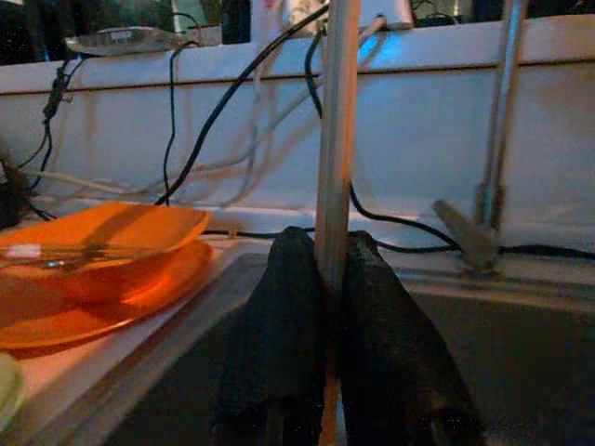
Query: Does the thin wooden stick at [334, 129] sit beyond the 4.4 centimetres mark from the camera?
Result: Yes.
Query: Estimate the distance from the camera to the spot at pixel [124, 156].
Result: 50.6 centimetres.
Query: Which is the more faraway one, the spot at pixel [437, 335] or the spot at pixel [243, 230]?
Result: The spot at pixel [243, 230].
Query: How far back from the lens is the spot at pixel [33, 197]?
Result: 57.7 centimetres.
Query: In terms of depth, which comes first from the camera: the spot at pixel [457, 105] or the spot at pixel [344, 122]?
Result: The spot at pixel [344, 122].
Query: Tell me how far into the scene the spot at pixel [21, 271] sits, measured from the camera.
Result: 28.4 centimetres.
